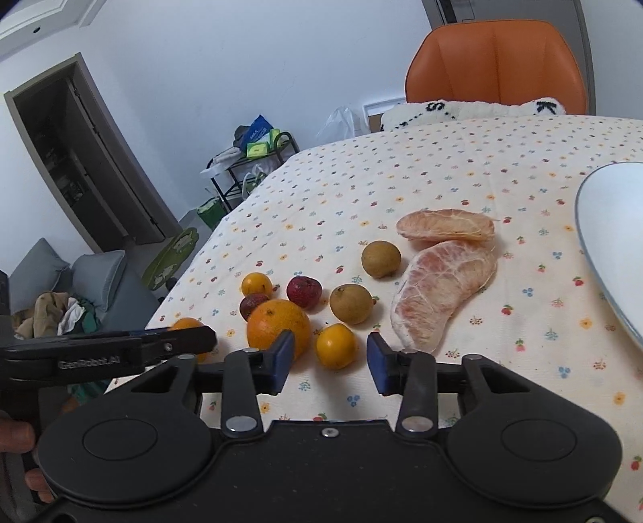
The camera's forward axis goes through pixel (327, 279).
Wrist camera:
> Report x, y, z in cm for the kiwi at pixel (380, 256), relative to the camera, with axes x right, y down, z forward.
[3.4, -0.6, 20.3]
